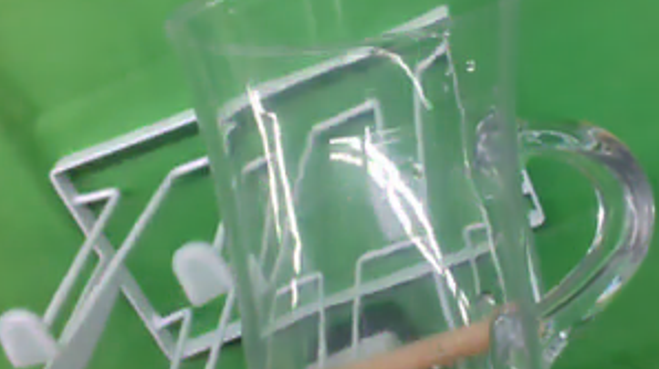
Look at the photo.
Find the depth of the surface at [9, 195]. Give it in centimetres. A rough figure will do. approximately 56 centimetres
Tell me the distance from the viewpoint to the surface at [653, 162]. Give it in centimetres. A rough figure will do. approximately 52 centimetres
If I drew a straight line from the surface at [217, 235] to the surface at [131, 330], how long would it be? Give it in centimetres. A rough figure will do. approximately 9 centimetres
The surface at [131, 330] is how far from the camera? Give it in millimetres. approximately 594 millimetres
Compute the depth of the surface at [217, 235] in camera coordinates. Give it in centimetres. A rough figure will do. approximately 55 centimetres
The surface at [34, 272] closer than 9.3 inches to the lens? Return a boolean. false
